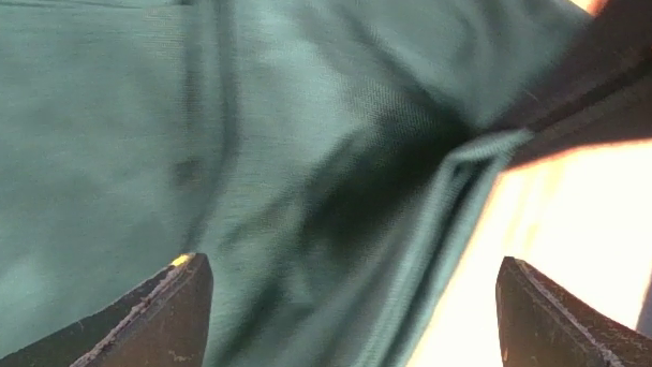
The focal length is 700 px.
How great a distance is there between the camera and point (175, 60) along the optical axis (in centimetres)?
19.7

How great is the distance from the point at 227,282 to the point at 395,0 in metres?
0.11

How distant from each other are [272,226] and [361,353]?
0.146 feet

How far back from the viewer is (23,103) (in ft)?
0.59

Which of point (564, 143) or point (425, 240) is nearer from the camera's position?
point (564, 143)

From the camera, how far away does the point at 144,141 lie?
0.627ft

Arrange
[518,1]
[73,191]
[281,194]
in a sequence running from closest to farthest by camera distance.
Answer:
[73,191] < [281,194] < [518,1]

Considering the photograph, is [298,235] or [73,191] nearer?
[73,191]

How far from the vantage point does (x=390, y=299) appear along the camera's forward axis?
0.20 m

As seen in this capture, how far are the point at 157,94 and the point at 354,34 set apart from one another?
2.58 inches

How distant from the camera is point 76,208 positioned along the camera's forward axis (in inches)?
7.18

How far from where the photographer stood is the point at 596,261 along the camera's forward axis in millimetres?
252

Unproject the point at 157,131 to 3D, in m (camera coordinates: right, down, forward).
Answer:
(-0.046, -0.014, 0.193)

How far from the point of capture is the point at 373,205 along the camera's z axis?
21.6cm

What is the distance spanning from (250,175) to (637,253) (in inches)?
6.11

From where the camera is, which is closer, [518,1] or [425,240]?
[425,240]

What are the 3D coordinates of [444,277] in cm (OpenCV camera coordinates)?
(3.7, 2.9, 21.3)

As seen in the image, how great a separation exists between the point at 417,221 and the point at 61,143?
10.1 centimetres

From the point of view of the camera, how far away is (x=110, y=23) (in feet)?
0.63

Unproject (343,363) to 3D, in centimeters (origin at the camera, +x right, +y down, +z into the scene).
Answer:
(0.5, 5.2, 20.0)

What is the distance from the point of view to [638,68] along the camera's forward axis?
0.16 meters

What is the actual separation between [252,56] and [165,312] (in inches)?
4.28

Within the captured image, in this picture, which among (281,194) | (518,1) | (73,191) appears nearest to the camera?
(73,191)
